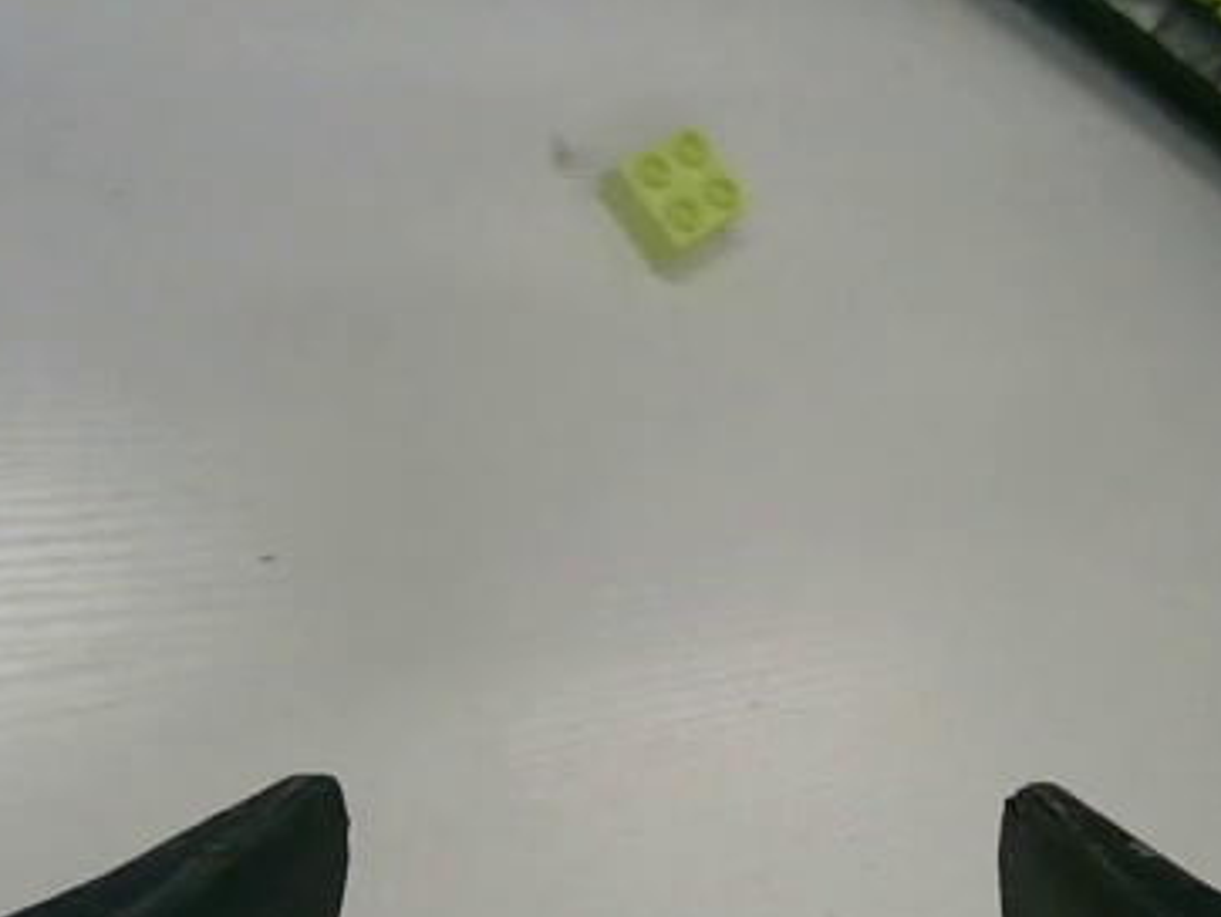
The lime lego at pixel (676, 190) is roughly 4 centimetres across.
